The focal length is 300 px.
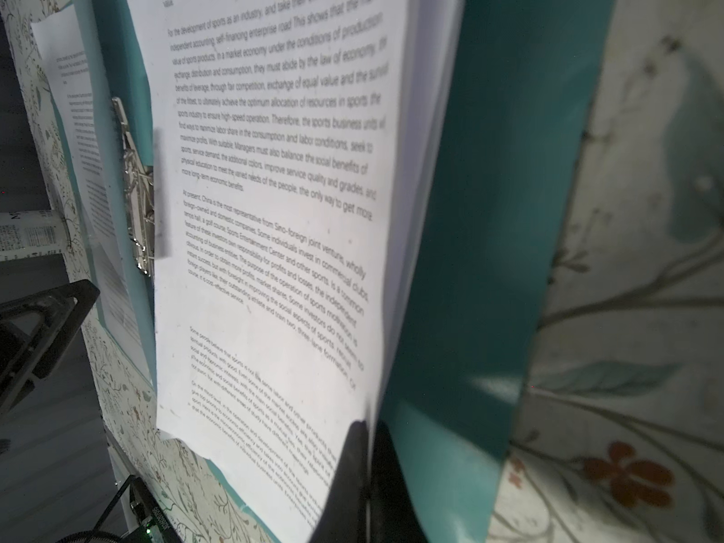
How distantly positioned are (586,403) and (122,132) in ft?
0.874

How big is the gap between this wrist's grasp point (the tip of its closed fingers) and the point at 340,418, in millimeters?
26

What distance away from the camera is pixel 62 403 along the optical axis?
0.565 m

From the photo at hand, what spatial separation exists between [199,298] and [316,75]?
0.133 m

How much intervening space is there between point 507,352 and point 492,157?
0.157 feet

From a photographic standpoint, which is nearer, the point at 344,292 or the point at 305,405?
the point at 344,292

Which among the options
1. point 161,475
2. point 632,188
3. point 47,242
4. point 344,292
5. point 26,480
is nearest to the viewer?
point 632,188

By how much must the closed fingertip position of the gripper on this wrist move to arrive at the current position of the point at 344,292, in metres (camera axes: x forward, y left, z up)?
(0.008, 0.007, 0.042)

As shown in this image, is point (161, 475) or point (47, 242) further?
point (47, 242)

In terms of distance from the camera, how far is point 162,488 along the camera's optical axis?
0.386 meters

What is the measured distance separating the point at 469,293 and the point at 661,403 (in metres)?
0.044

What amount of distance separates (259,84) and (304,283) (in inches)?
2.71

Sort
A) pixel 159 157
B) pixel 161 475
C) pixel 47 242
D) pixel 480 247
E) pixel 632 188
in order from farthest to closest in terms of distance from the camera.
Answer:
pixel 47 242
pixel 161 475
pixel 159 157
pixel 480 247
pixel 632 188

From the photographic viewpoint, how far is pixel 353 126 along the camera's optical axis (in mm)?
86

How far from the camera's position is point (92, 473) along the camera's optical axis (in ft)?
2.031

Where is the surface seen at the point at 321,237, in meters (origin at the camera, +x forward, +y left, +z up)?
(0.105, 0.014, 0.011)

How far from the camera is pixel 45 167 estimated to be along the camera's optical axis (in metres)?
0.446

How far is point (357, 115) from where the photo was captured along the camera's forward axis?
84 millimetres

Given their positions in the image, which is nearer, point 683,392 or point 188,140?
point 683,392

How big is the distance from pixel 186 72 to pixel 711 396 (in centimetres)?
19.8

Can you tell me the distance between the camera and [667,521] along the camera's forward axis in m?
0.067

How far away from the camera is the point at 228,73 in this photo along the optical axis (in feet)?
0.387

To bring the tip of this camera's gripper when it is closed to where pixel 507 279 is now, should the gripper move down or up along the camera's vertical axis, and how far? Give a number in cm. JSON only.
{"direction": "up", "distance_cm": 4.6}

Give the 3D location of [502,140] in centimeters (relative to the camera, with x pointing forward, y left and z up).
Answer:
(7.0, -3.3, 2.9)

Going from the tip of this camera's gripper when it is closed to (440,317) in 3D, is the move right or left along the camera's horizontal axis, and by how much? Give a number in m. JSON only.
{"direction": "right", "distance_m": 0.022}

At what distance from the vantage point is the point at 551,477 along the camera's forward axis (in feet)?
0.266

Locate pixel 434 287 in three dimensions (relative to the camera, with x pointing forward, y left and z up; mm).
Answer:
(90, -21, -4)
